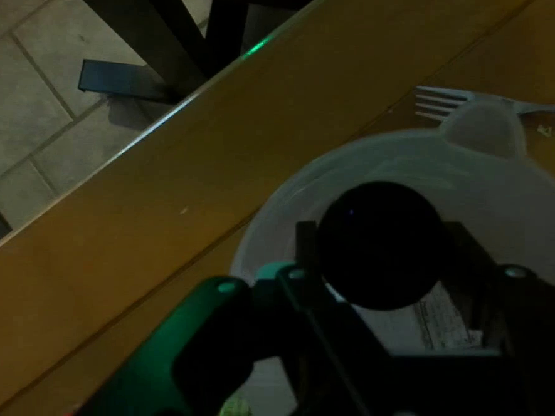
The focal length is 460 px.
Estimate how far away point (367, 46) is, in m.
0.29
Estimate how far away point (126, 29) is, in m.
0.68
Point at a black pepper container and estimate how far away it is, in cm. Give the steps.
Position in the image: (379, 240)
Edge pixels: (381, 182), (381, 310)
Span in pixels = 310 - 182 = 128 px
Physical span: about 4.4 cm
Distance from the camera = focal length * physical span / span in pixels = 460 * 4.4 / 128 = 15.8 cm
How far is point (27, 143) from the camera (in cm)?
121.9
